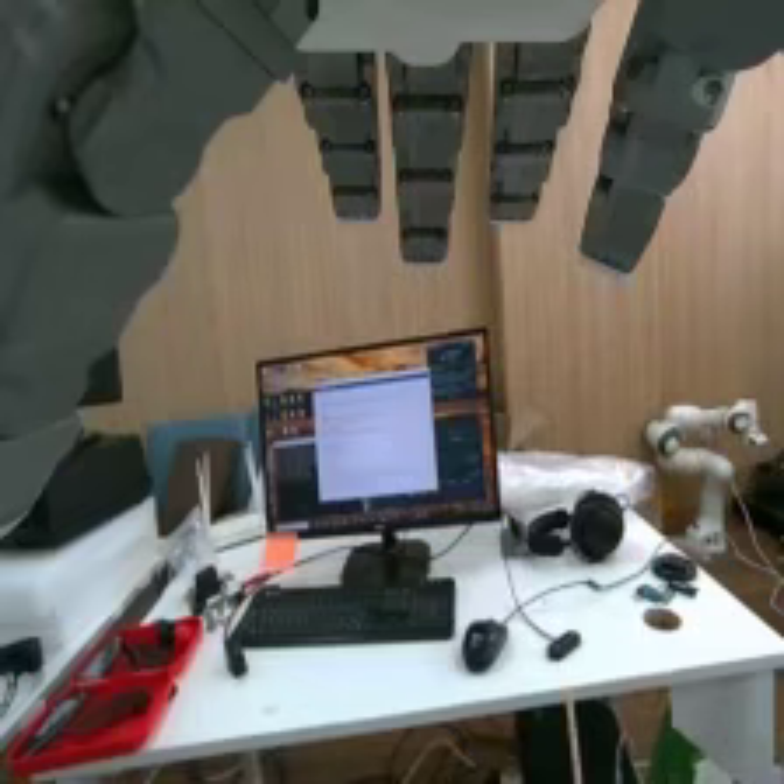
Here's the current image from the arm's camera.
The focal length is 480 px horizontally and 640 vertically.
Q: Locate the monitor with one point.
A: (376, 439)
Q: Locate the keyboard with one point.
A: (348, 614)
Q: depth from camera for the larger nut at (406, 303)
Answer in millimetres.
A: not in this picture
